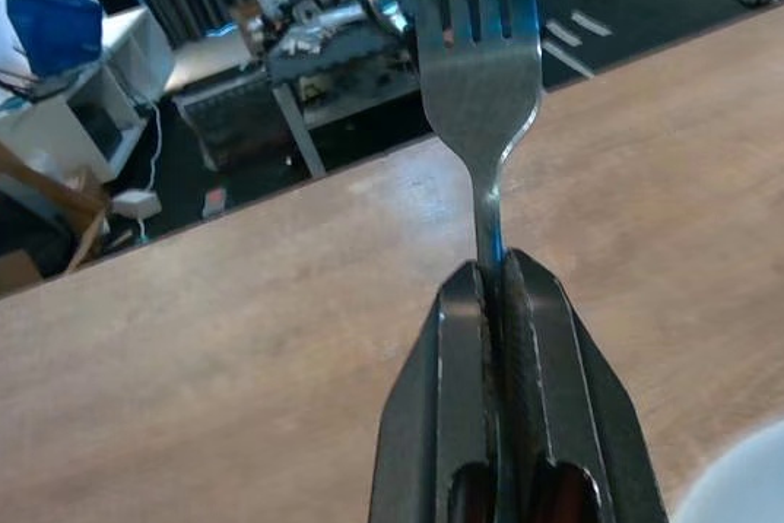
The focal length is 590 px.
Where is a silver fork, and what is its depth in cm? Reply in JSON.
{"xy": [482, 76], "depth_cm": 12.0}
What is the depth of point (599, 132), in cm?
45.1
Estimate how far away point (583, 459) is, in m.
0.065
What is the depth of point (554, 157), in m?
0.439
